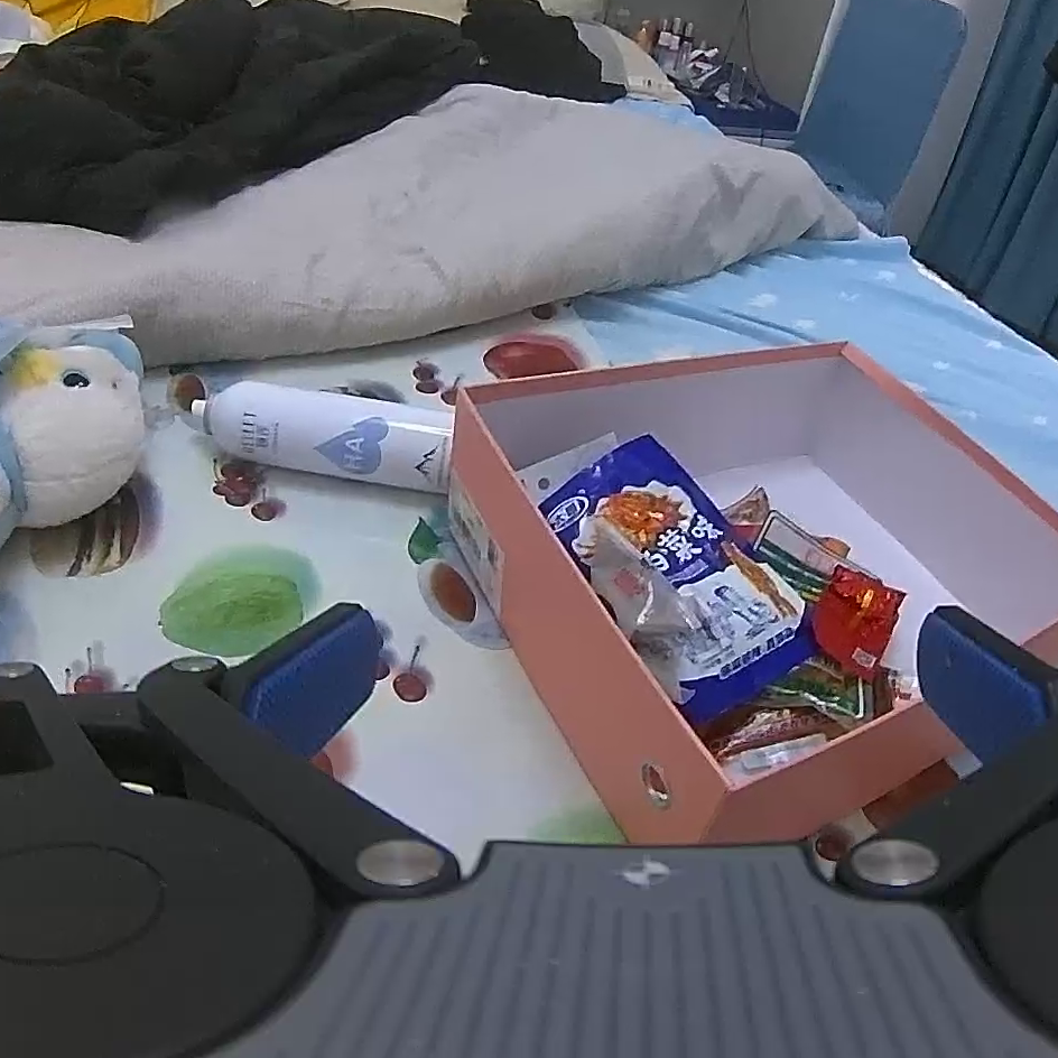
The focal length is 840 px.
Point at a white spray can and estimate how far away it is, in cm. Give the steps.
Pixel: (336, 435)
Opposite edges: (314, 472), (327, 392)
Span in the image = sqrt((327 - 314)**2 + (472 - 392)**2) = 81 px
True span ~ 5.7 cm
Depth = focal length * true span / span in the image = 840 * 5.7 / 81 = 59.1 cm
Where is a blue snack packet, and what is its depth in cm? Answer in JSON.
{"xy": [741, 637], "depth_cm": 46.5}
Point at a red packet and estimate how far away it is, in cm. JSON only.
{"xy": [860, 612], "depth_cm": 52.0}
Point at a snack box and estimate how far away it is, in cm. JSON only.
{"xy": [847, 449], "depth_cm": 69.2}
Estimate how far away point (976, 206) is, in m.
2.54
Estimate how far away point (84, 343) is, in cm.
49.5
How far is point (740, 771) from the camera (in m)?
0.43
